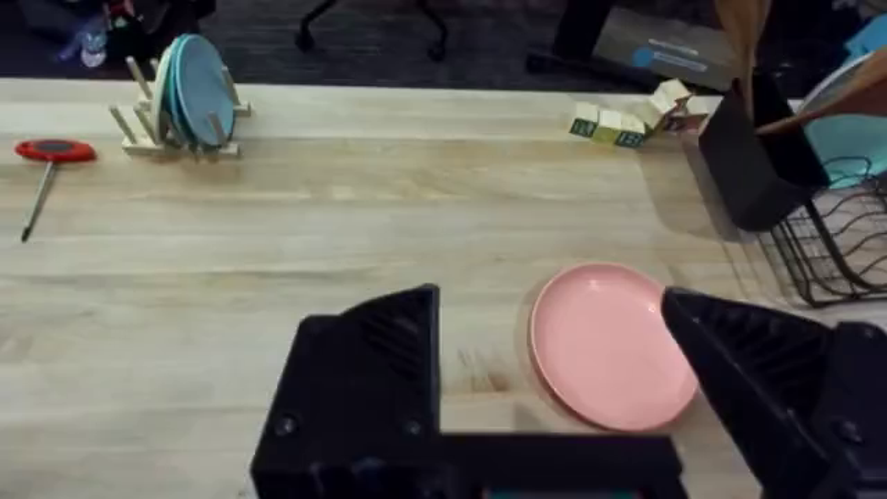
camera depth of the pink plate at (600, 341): 543 mm
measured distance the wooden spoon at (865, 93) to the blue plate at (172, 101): 670 mm
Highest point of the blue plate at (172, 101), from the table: 119 mm
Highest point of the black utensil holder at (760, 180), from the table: 126 mm
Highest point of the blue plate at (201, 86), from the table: 113 mm
